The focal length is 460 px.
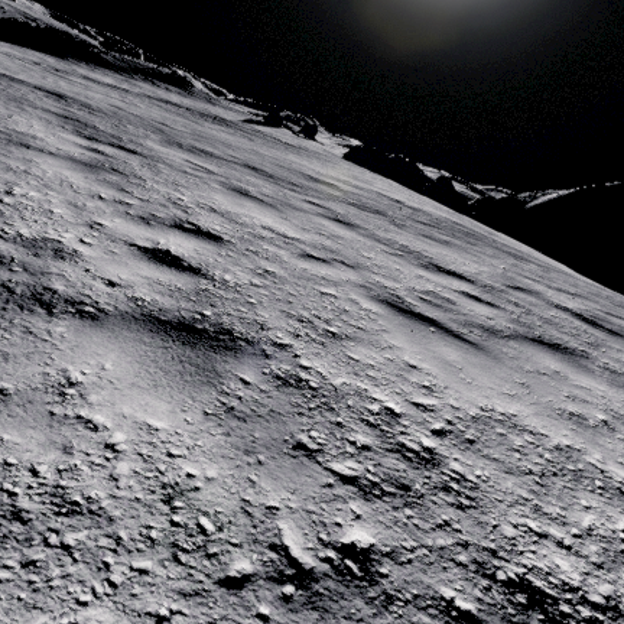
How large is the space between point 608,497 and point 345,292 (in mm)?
2493

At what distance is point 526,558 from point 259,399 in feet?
4.27

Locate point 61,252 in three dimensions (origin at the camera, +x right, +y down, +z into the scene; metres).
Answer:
(-1.70, -0.42, 3.07)

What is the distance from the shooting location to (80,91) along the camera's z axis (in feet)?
48.6

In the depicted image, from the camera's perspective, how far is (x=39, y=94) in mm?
10474

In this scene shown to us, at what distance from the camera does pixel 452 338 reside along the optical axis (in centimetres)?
428

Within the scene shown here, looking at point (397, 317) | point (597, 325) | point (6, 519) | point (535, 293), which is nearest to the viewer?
point (6, 519)

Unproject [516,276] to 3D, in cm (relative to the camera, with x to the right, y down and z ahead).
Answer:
(391, -72, 890)

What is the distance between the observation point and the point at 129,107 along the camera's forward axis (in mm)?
15497

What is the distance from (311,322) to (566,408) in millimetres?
2078

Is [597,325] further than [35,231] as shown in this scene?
Yes

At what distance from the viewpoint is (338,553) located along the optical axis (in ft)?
5.56

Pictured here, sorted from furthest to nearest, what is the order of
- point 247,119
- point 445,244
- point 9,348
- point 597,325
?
point 247,119 > point 445,244 > point 597,325 > point 9,348

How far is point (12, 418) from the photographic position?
1.70 m

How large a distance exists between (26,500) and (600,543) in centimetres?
237

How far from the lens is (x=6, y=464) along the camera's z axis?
1530mm

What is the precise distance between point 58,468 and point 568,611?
6.15 ft

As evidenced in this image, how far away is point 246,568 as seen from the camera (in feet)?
4.98

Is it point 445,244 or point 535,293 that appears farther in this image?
point 445,244

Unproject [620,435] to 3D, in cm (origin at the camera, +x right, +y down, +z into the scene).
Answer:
(226, 88, 356)

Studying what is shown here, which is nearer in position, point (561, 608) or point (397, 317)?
point (561, 608)

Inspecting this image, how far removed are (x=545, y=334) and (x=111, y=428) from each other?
513 centimetres

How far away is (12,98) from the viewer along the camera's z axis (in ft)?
27.7
